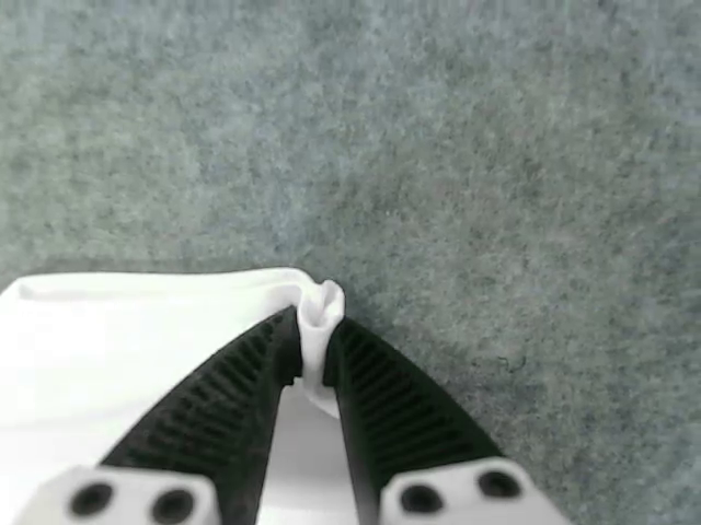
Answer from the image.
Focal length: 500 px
In camera coordinates, point <110, 489> has a depth of 7.1 cm.
A straight line from point <75, 15> to point <153, 71> would be 1.8 cm long.
Of point <19, 55> and point <311, 470>, the shallower in depth is point <19, 55>.
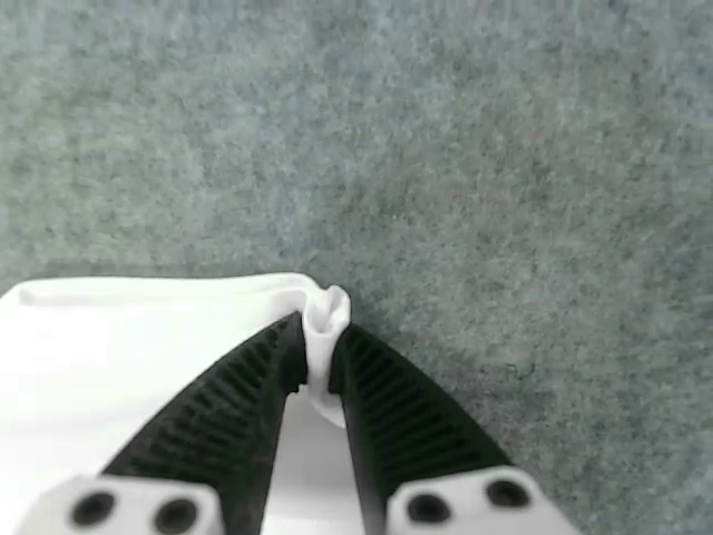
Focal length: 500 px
In camera coordinates, point <587, 105> has a depth of 10.6 cm.
A straight line from point <587, 105> to point <372, 341> would be 6.7 cm long.
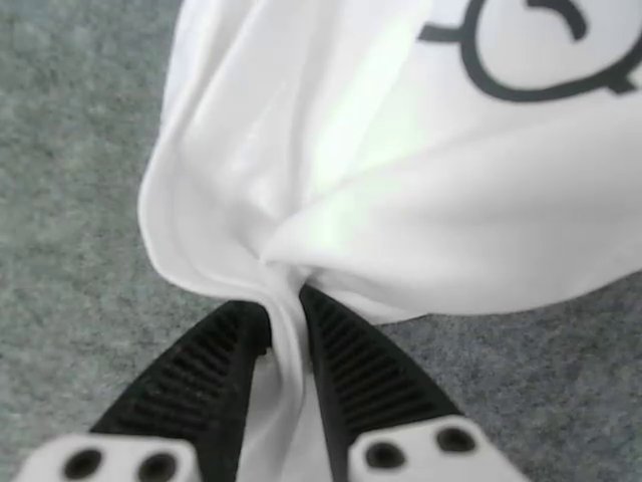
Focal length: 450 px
In camera coordinates, point <503, 39> has a depth of 9.8 cm.
A straight line from point <346, 165> to point <476, 332> would be 5.8 cm long.
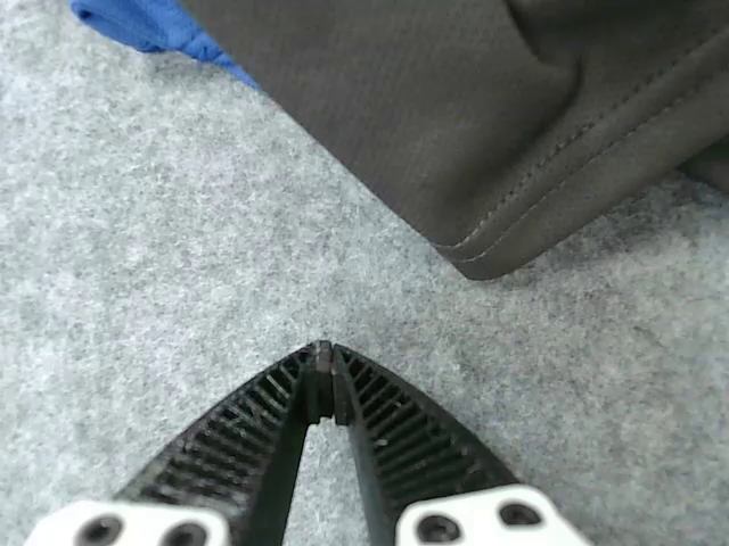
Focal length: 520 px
In camera coordinates, point <107, 430> has a depth of 14.0 cm.
A straight line from point <107, 430> to point <600, 325> would be 13.0 cm long.
